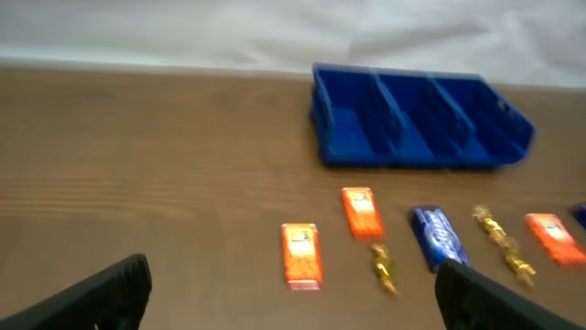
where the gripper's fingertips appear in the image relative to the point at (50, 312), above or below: Above.
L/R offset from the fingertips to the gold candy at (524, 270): 0.260 meters right.
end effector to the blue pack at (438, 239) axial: 0.199 meters.
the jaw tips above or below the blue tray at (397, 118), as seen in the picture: Below.
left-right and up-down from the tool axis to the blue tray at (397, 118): 0.127 meters right; 0.046 meters down.
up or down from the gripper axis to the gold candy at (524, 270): Down.
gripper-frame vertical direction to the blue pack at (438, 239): Down.
